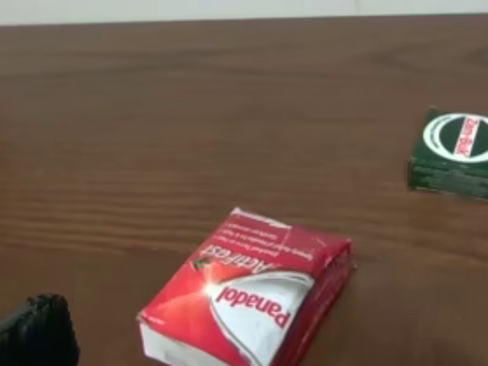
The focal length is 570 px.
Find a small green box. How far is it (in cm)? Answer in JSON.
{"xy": [462, 154], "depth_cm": 35.5}
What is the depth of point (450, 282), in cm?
30.6
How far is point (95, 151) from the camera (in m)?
0.440
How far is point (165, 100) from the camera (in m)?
0.498
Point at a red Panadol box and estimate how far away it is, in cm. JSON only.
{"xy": [230, 321], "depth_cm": 25.2}
